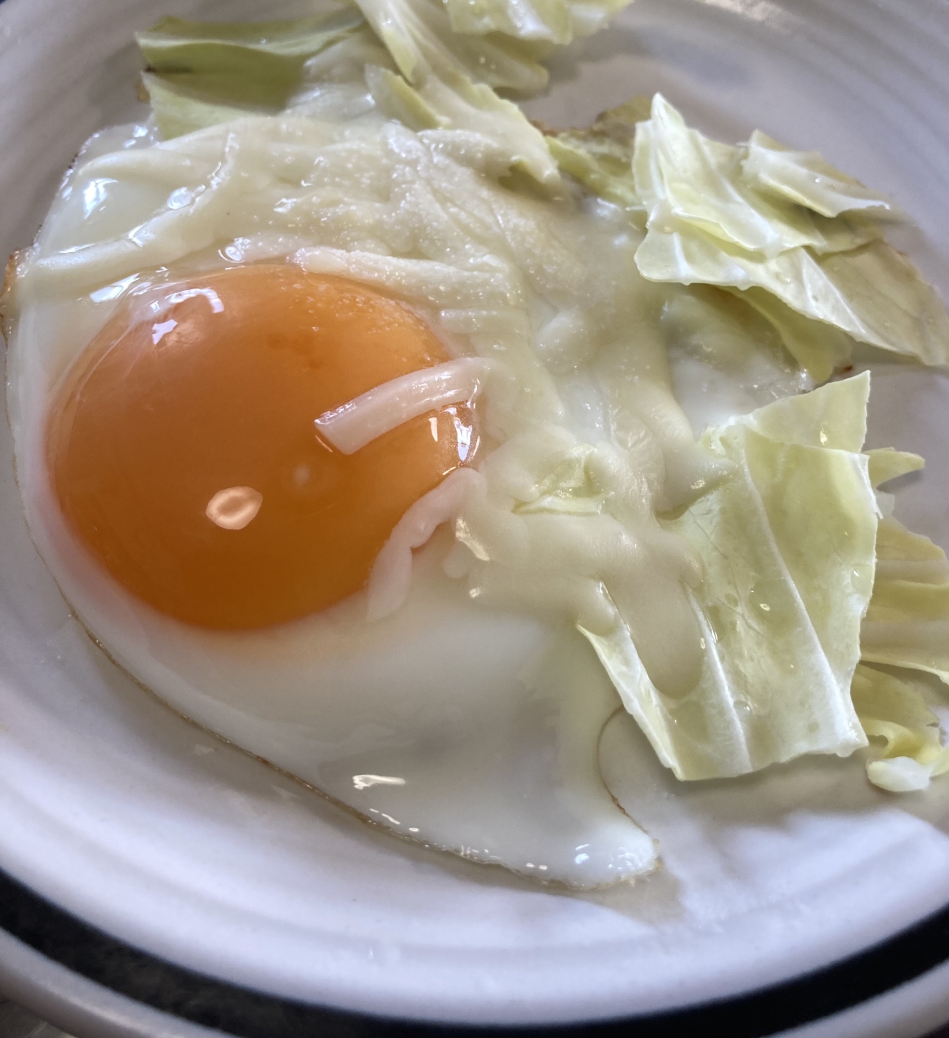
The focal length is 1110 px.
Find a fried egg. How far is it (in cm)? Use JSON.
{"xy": [361, 465], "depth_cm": 11.1}
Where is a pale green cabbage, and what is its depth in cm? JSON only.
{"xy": [771, 592], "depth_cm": 11.4}
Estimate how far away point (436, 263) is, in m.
0.124
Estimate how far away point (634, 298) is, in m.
0.130
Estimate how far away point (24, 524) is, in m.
0.120
